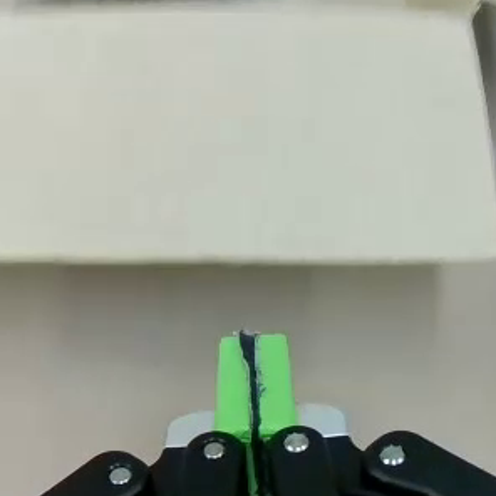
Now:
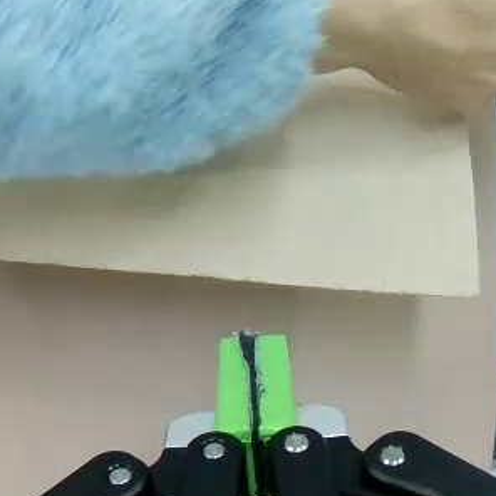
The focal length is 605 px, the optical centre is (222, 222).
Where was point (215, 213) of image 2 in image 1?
[214, 190]
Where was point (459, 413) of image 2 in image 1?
[485, 368]
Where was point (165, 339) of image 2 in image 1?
[176, 313]
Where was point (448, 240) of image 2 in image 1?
[466, 200]
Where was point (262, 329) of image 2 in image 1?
[276, 295]
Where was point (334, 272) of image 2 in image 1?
[346, 244]
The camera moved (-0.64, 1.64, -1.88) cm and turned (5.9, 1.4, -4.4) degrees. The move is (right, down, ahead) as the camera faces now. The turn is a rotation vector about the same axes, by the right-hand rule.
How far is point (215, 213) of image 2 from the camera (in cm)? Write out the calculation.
Same point in image 1: (214, 190)
Lens distortion: small
With the camera's turn undone = (214, 190) rotated by (-5.9, -1.4, 4.4) degrees = (199, 251)
Shift in y = 251 − 213 = 38 px
Pixels from centre = 251 − 222 = 29 px
Depth = (focal length × move down − pixels from centre × move ahead) / shift = (605 × 1.64 − 29 × (-1.88)) / 38 = (992.2 − (-54.52)) / 38 = 1046.72 / 38 = 27.5 cm
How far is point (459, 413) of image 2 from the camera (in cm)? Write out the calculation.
Same point in image 1: (485, 368)
Lens distortion: too large to triangulate
Estimated depth ≈ 36.9 cm
